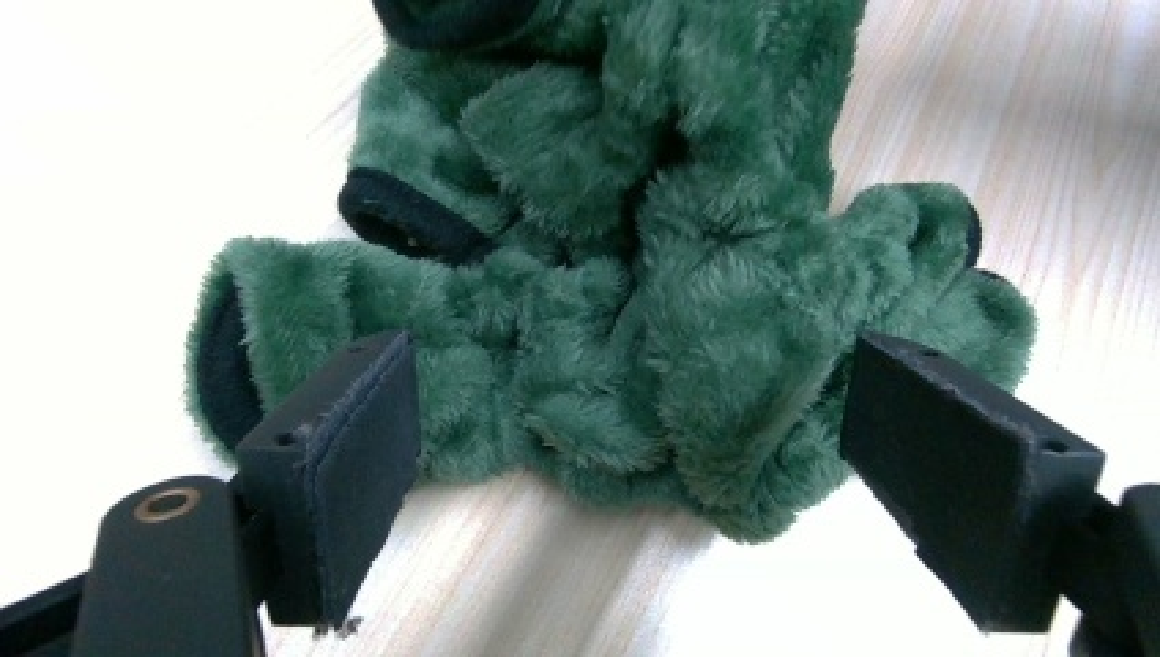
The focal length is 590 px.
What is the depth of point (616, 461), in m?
0.120
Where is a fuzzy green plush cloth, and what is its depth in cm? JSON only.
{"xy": [655, 316], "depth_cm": 10.9}
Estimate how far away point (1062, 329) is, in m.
0.183
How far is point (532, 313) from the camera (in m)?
0.131
